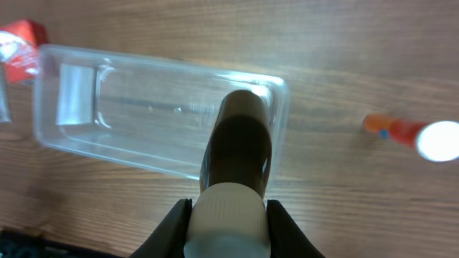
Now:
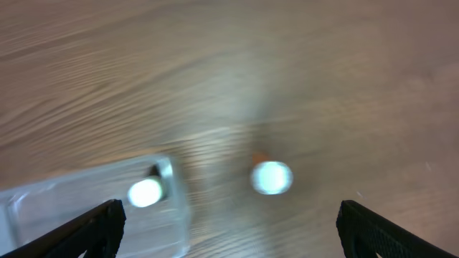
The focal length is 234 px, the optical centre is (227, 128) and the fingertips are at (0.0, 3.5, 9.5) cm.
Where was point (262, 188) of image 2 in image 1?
[419, 148]
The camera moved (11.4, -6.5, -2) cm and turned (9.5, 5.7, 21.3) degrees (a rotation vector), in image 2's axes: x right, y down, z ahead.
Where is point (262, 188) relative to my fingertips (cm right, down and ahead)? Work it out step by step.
Match in image 1: (419, 148)
Lens distortion: small
Corrected for the turn = (419, 148) rotated by (-9.5, -5.7, -21.3) degrees = (385, 121)
Shift in x = 385 - 262 = 123 px
Pixels from centre = 385 - 227 = 158 px
Depth = (focal length * move right - pixels from centre * move ahead) / shift = (234 * 11.4 - 158 * (-2)) / 123 = (2667.6 - (-316)) / 123 = 2983.6 / 123 = 24.3 cm
Right of the camera = (x - centre x) * depth / focal length = (262 - 227) * 24.3 / 234 = 3.6 cm
Down from the camera = (y - centre y) * depth / focal length = (188 - 128) * 24.3 / 234 = 6.2 cm
From the fingertips = (right, down, depth) - fingertips = (3.6, 6.2, 24.3) - (0.0, 3.5, 9.5) = (3.6, 2.7, 14.8) cm
Between the fingers? no
